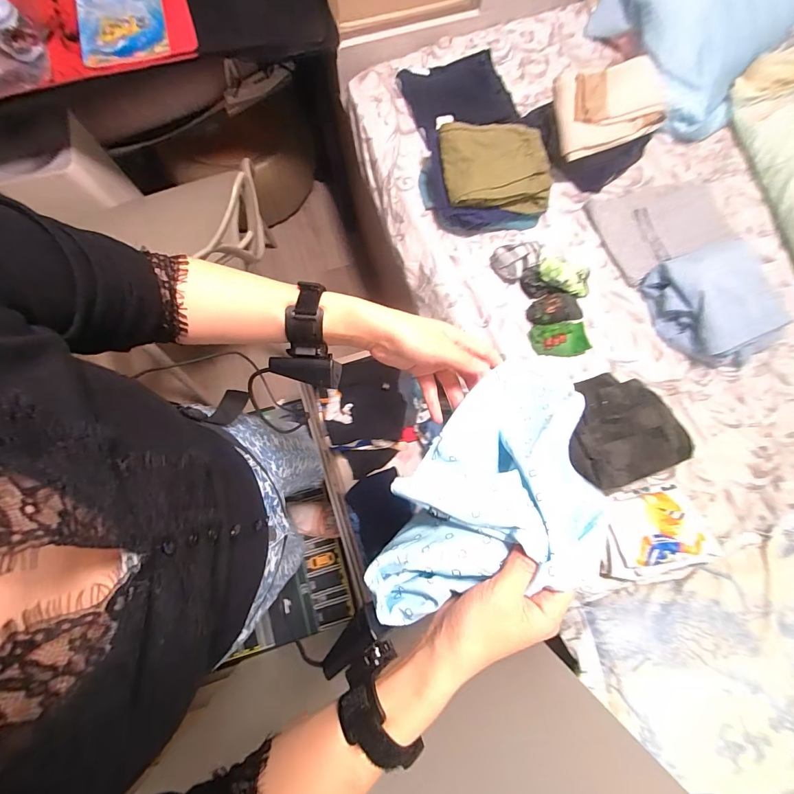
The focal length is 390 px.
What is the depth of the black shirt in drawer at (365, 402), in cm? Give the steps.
Opposite edges: (365, 357), (365, 445)
Real size ≈ 23.5 cm
Apparent size = 445 - 357 = 88 px
Distance from the camera = focal length * real size / apparent size = 390 * 23.5 / 88 = 104.1 cm
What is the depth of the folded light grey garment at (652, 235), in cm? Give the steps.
Opposite edges: (603, 246), (711, 193)
Real size ≈ 27.7 cm
Apparent size = sqrt((711 - 603)^2 + (246 - 193)^2) = 120 px
Distance from the camera = focal length * real size / apparent size = 390 * 27.7 / 120 = 90.0 cm
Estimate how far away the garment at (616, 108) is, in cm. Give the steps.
Opposite edges: (555, 117), (665, 94)
Real size ≈ 24.4 cm
Apparent size = sqrt((665 - 555)^2 + (117 - 94)^2) = 112 px
Distance from the camera = focal length * real size / apparent size = 390 * 24.4 / 112 = 85.0 cm
